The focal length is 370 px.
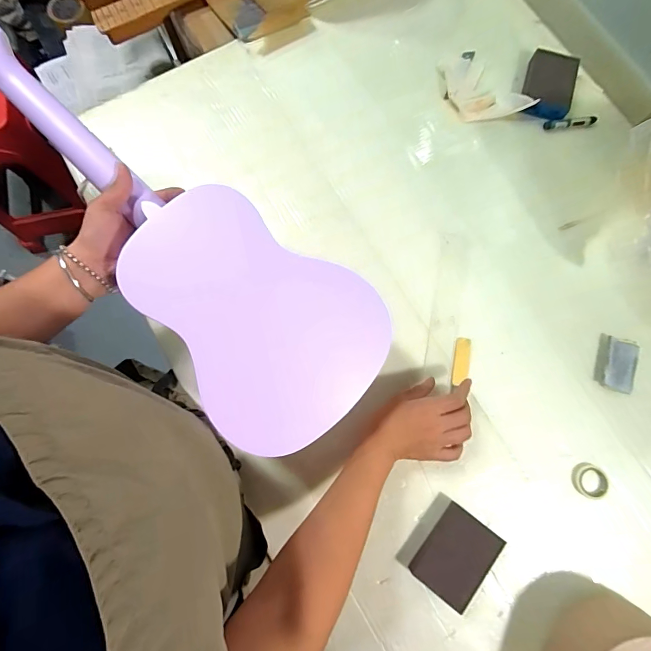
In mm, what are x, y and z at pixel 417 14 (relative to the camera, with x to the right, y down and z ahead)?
(146, -495, 597)

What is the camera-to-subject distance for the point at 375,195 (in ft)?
1.789

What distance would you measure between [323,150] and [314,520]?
1.606 feet

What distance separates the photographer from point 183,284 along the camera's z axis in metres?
0.368

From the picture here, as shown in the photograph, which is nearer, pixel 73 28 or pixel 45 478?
pixel 45 478

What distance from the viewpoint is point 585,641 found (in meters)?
0.406

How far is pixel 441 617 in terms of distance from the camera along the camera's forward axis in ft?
1.469

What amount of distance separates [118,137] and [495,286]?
60.5 cm

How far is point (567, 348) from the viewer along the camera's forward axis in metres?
0.512

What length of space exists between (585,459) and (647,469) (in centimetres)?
8.1

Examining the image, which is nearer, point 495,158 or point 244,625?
point 244,625

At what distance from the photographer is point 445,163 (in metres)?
0.553

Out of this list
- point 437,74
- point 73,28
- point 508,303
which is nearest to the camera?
point 508,303

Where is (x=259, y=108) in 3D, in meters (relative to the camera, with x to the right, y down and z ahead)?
(-0.105, -0.342, 0.591)

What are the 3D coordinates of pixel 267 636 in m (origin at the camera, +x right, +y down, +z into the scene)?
(-0.043, 0.231, 0.279)

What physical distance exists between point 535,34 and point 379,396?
2.058ft

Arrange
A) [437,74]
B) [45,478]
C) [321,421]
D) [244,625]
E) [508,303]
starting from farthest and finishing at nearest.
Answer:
1. [437,74]
2. [508,303]
3. [321,421]
4. [244,625]
5. [45,478]

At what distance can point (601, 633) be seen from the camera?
39.9cm

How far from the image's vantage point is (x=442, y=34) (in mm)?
594

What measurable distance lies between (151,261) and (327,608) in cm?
34.1

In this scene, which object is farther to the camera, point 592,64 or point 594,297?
point 592,64

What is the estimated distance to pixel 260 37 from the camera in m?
0.591

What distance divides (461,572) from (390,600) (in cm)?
9.2
